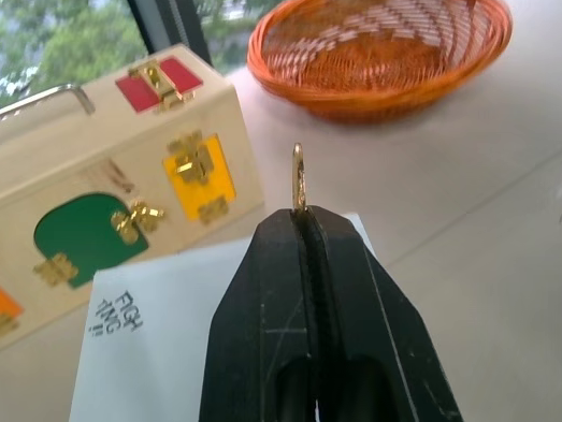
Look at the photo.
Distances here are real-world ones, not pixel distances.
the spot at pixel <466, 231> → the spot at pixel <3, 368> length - 37.0cm
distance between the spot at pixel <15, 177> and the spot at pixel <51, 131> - 5.0cm
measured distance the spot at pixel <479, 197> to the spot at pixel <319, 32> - 29.0cm
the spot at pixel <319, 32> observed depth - 52.4cm
